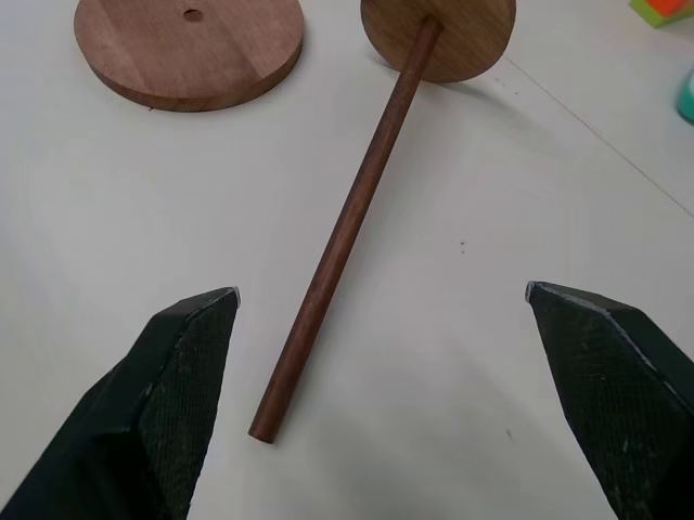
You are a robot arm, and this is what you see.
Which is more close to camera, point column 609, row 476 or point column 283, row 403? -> Going with point column 609, row 476.
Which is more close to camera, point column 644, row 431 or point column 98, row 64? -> Going with point column 644, row 431.
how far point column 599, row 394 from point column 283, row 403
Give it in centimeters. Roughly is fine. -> Close to 12 centimetres.
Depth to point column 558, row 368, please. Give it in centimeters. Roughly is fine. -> Point column 558, row 368 sits about 9 centimetres away.
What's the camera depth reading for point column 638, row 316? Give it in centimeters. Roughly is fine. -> Depth: 7 centimetres.
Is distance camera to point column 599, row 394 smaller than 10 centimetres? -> Yes.
